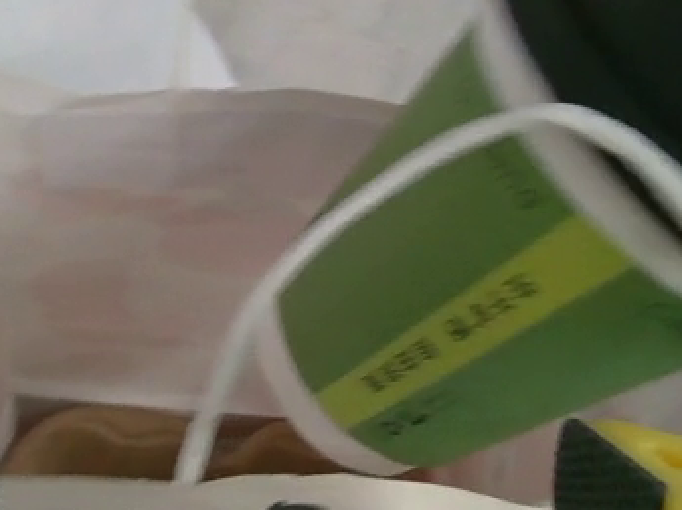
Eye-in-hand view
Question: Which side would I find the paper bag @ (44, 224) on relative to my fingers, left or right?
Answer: left

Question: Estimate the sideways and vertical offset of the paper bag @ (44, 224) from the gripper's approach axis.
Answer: 7.7 centimetres left; 6.1 centimetres down

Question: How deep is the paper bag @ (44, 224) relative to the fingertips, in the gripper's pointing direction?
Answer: 16.2 centimetres

